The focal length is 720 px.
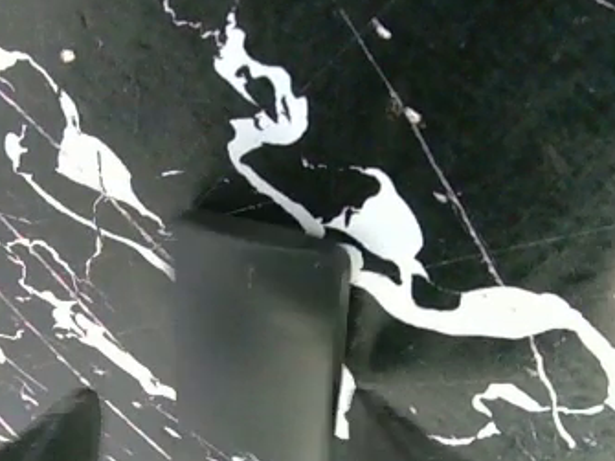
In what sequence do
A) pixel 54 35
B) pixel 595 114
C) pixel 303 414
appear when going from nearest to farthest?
pixel 595 114
pixel 54 35
pixel 303 414

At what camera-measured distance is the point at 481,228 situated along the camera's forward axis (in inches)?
5.11

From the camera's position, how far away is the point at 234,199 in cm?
14.3

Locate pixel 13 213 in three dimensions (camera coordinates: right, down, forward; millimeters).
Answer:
(-69, -4, 165)

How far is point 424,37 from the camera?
117 millimetres

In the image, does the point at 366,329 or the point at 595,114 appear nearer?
the point at 595,114

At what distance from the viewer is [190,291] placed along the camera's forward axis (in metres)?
0.15

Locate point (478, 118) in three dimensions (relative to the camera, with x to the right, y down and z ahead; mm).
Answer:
(27, -17, 120)

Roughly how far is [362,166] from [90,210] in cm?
6.3

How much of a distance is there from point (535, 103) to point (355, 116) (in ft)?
0.09

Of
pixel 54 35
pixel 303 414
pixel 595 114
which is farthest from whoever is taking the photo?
pixel 303 414

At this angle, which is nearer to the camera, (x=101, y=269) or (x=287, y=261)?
(x=287, y=261)

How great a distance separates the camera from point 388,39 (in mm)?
119

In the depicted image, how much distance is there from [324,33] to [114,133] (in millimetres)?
48

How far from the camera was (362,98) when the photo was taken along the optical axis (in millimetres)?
125

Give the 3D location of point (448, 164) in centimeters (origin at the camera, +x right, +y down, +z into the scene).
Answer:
(2.3, -1.1, 12.6)

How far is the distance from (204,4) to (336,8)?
2.3 cm

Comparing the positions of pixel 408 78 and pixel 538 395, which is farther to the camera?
pixel 538 395

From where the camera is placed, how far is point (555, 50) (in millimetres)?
112

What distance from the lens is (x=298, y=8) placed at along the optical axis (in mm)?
121

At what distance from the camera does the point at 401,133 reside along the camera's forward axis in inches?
4.95

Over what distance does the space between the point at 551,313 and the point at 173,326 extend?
8.2cm

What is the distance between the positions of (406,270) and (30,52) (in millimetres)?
84
